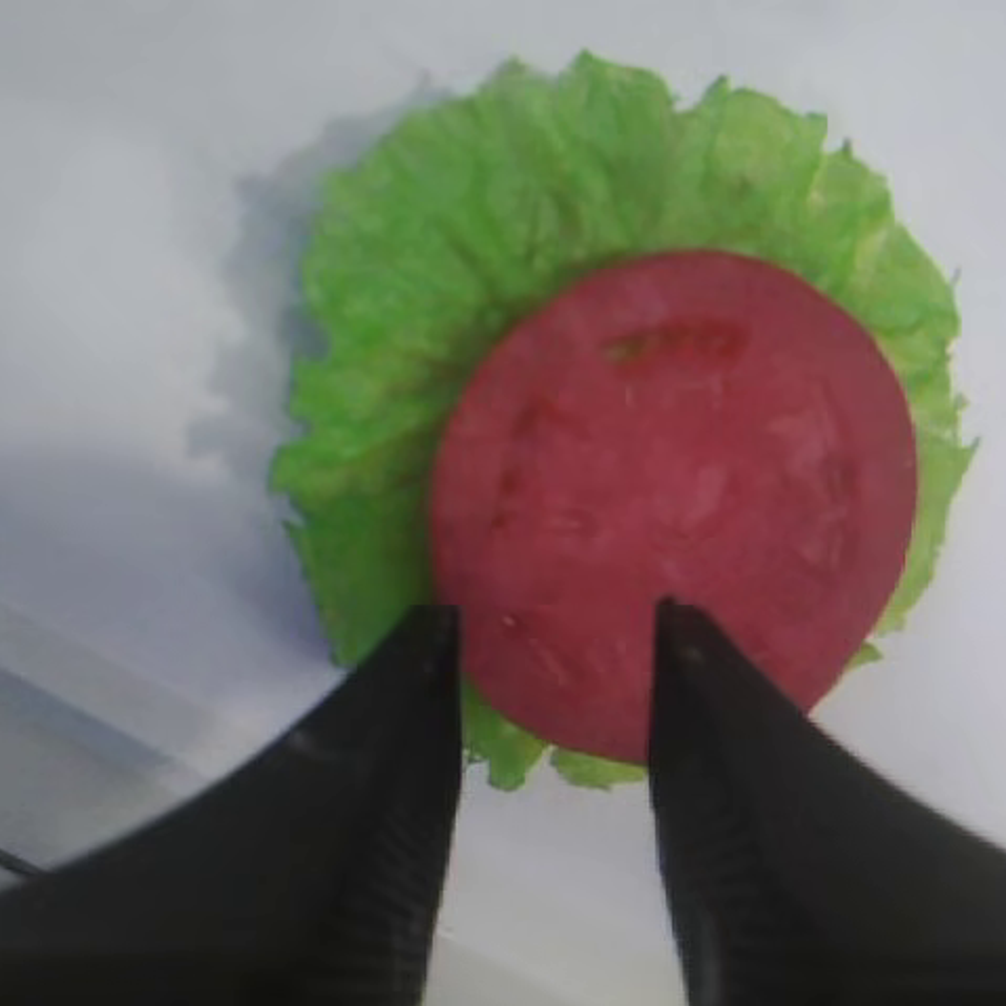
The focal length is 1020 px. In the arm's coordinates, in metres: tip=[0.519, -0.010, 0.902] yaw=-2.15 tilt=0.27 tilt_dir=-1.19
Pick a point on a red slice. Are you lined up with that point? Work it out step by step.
Red slice: at (719, 435)
Where the gripper would land: (502, 555)
Error right in the picture: about 0.025 m
Error up in the picture: about 0.027 m
Picture right, in the arm's axes = (cos(yaw), sin(yaw)) = (cos(-2.15), sin(-2.15)) = (-0.547, -0.837)
Picture up, in the arm's axes = (-sin(yaw), cos(yaw)) = (0.837, -0.547)
Move = error right * picture right + error up * picture up = 0.025 * (-0.547, -0.837) + 0.027 * (0.837, -0.547) = (0.009, -0.036) m
Target = tip + move = (0.519, -0.010) + (0.009, -0.036) = (0.528, -0.046) m
Distance to move = sqrt(0.009^2 + (-0.036)^2) = 0.037 m
Lined up (within 0.02 m)? 0.037 >= 0.02, so no
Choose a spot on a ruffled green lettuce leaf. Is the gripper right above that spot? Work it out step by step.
Ruffled green lettuce leaf: at (505, 190)
Where the gripper would land: (502, 555)
Error right in the picture: about -0.001 m
Error up in the picture: about 0.062 m
Picture right, in the arm's axes = (cos(yaw), sin(yaw)) = (cos(-2.15), sin(-2.15)) = (-0.547, -0.837)
Picture up, in the arm's axes = (-sin(yaw), cos(yaw)) = (0.837, -0.547)
Move = error right * picture right + error up * picture up = -0.001 * (-0.547, -0.837) + 0.062 * (0.837, -0.547) = (0.052, -0.033) m
Target = tip + move = (0.519, -0.010) + (0.052, -0.033) = (0.571, -0.043) m
Distance to move = sqrt(0.052^2 + (-0.033)^2) = 0.062 m
Lined up (within 0.02 m)? 0.062 >= 0.02, so no
